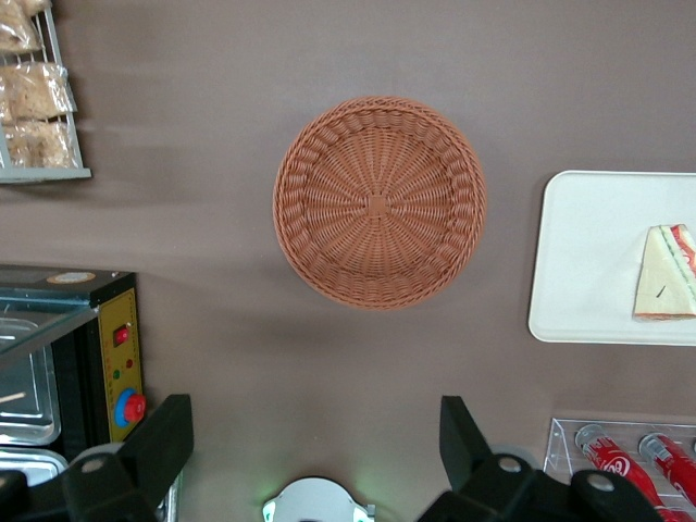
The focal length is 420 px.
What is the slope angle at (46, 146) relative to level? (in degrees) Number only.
12
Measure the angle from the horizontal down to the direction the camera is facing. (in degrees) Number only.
77
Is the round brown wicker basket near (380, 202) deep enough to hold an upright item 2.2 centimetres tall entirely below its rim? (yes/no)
yes
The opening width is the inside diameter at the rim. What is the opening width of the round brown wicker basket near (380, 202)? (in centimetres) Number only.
27.5
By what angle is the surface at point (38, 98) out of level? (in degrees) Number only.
7
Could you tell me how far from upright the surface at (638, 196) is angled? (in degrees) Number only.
89
